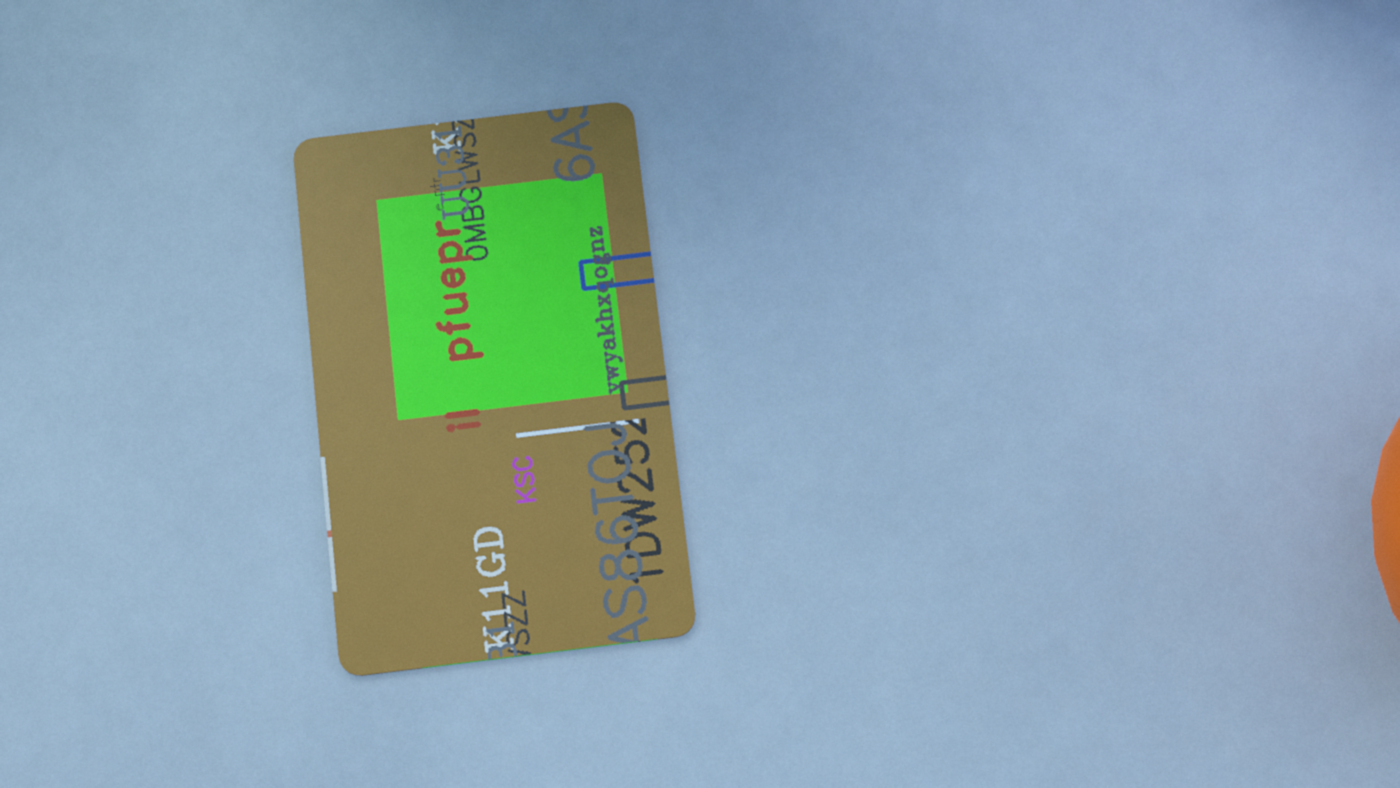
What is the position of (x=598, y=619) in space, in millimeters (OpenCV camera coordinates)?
(-15, 34, 430)

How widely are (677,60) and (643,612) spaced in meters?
0.09

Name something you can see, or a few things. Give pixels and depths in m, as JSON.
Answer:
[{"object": "card", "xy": [490, 390], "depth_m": 0.440}]

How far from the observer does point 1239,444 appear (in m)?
0.44

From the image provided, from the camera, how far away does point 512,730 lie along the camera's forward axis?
0.43 m

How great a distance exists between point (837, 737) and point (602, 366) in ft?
0.22

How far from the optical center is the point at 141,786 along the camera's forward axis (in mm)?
426

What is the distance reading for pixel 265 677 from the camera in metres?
0.43

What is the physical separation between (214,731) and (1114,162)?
0.539 ft

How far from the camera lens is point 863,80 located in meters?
0.45

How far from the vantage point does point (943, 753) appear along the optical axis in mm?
425

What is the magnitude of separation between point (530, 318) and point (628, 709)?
6.3 centimetres

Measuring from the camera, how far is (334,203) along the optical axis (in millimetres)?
448

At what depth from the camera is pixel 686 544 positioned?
1.421 ft

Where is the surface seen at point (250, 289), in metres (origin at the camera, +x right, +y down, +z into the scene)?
(-0.070, -0.016, 0.445)
